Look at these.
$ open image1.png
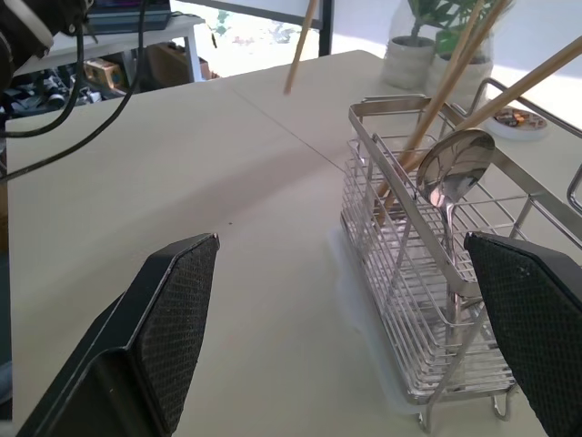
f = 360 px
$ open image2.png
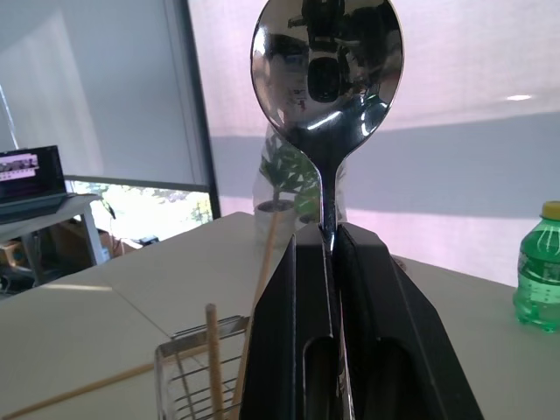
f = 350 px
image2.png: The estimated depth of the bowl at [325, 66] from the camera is 3.9 inches.
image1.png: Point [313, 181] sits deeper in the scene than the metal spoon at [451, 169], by 10.4 inches.
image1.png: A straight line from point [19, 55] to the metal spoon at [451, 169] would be 12.8 inches long.
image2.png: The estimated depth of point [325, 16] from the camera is 3.8 inches.
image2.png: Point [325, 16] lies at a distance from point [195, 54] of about 43.2 inches.
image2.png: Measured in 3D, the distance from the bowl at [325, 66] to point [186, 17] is 44.4 inches.
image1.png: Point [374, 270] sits 12.1 inches from the camera.
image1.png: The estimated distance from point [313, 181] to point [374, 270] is 7.3 inches.
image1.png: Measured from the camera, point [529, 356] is 2.9 inches away.
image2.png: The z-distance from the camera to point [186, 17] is 41.1 inches.
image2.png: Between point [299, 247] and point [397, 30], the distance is 2.7 inches.
